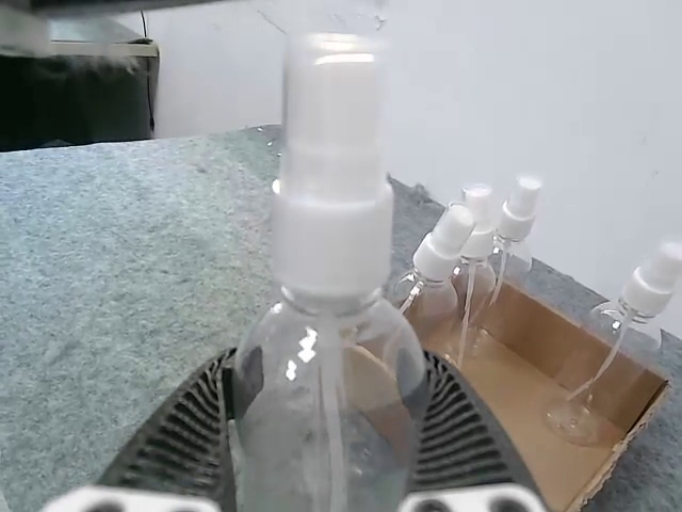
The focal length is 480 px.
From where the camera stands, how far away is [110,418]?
321 mm

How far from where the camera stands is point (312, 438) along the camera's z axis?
4.17 inches

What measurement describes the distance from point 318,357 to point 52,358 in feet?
1.104

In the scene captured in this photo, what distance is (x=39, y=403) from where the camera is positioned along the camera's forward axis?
12.82 inches

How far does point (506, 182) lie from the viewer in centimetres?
61.5

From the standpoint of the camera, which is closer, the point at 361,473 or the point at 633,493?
the point at 361,473

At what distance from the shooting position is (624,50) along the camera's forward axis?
0.473 m

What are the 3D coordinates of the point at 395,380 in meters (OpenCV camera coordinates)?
(0.010, 0.027, 0.106)

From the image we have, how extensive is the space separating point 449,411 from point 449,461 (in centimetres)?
1.3

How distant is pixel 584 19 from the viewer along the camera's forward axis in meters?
0.495

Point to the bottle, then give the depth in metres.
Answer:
[324, 416], 0.104 metres

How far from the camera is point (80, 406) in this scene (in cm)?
32.7

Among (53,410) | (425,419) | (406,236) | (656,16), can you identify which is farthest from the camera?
(406,236)

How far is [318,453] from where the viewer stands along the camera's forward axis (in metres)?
0.107

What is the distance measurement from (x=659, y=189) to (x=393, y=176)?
383 millimetres

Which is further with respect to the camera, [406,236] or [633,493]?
[406,236]

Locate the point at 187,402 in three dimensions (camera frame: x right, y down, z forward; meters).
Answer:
(-0.034, 0.030, 0.101)
